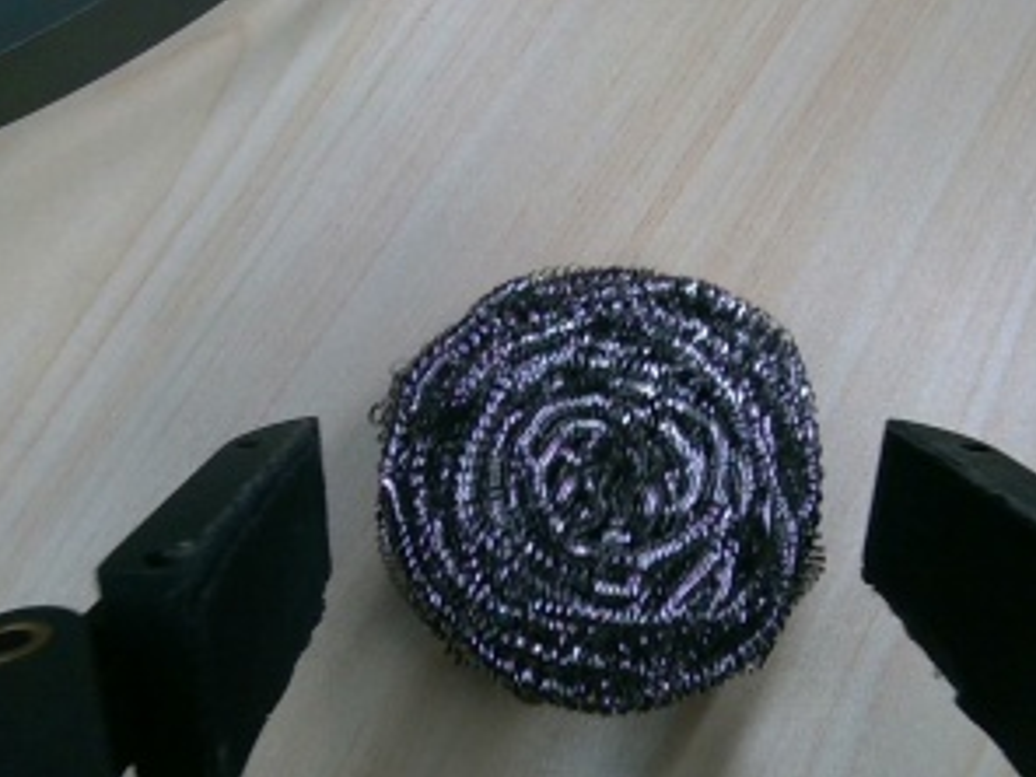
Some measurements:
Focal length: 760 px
Operator: Looking at the scourer, how wide is it?
Robot: 5cm
Operator: Who's closer to the camera, the scourer or the table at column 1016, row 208?
Robot: the scourer
